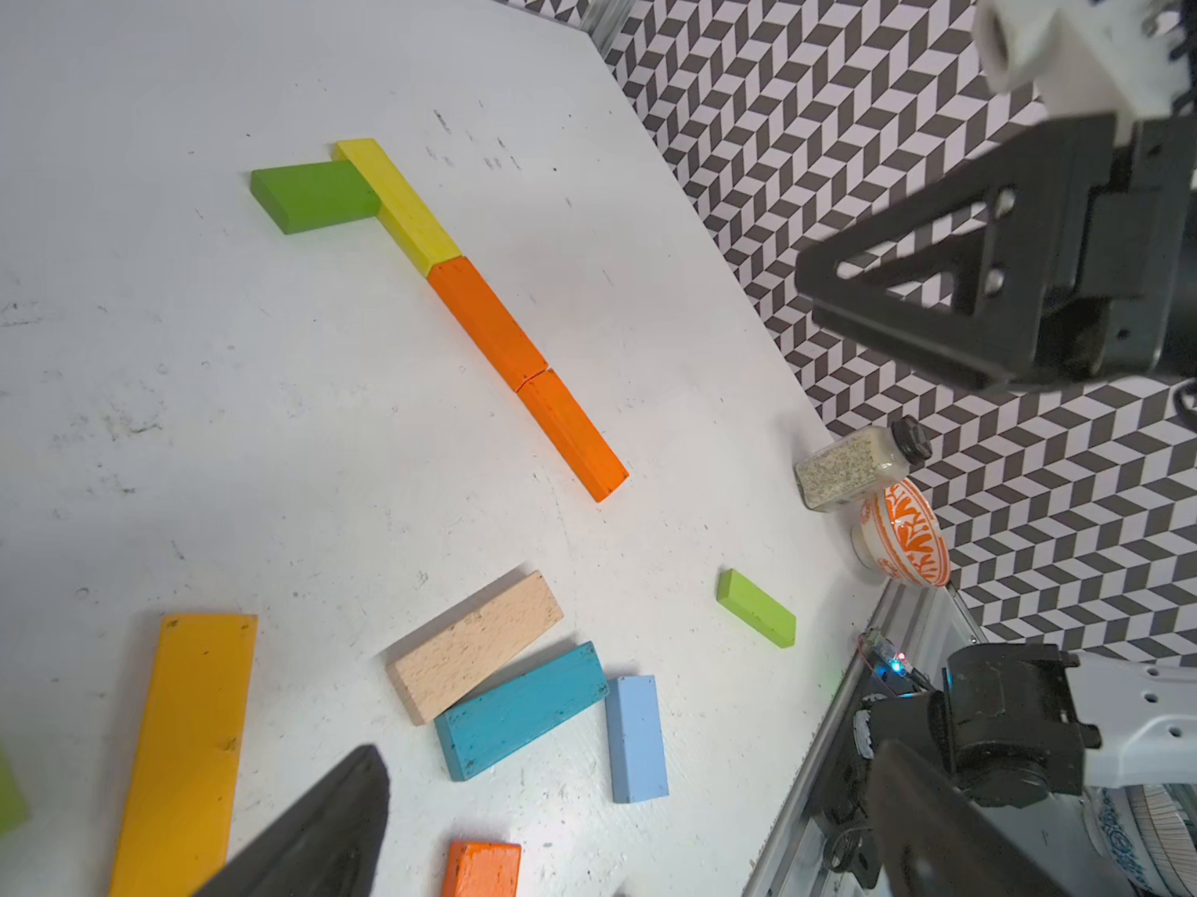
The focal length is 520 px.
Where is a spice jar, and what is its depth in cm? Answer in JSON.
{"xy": [867, 461], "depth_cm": 47.4}
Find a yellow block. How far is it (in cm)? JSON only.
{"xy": [178, 813], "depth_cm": 17.7}
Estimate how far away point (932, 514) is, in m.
0.561
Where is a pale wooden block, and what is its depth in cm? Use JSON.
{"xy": [470, 650], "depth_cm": 25.8}
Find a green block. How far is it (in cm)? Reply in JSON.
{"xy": [313, 194], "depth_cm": 30.3}
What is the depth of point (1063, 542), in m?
0.573
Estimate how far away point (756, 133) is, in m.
0.627
